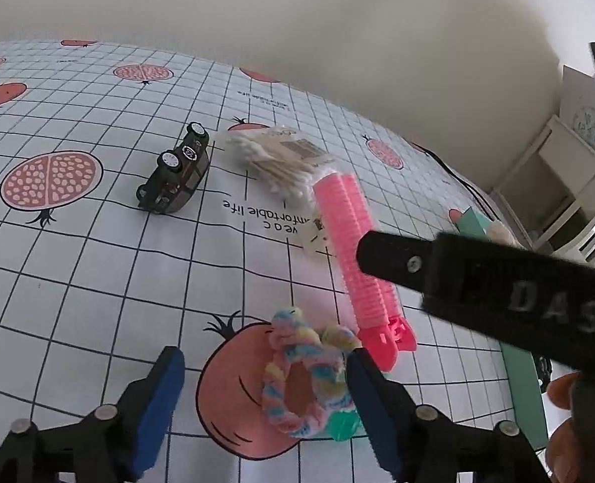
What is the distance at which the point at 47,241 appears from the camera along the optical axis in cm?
12.0

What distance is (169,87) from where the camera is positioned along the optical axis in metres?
0.281

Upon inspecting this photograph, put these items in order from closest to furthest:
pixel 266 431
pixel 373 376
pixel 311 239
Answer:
1. pixel 373 376
2. pixel 266 431
3. pixel 311 239

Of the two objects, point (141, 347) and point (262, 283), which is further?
point (262, 283)

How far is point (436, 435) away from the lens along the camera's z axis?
0.201 ft

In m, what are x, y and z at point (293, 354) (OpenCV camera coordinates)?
(-0.001, 0.050, 0.129)

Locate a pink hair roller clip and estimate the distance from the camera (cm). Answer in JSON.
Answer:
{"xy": [345, 224], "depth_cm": 15.7}

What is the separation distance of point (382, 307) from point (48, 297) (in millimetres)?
163

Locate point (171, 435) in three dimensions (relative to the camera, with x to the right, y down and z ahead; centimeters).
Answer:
(-4.8, 7.6, 9.5)

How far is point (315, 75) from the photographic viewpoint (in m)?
0.496

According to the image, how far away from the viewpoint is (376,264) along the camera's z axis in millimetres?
112

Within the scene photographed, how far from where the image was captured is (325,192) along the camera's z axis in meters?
0.160

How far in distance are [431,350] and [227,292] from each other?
148 mm

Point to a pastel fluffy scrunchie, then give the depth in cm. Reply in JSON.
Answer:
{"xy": [304, 379], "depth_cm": 12.3}

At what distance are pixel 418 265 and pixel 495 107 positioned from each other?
67.7cm

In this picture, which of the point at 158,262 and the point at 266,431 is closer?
the point at 266,431

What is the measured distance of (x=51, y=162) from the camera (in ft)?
0.499

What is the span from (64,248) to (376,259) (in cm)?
14.7

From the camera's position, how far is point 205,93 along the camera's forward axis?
0.300 meters
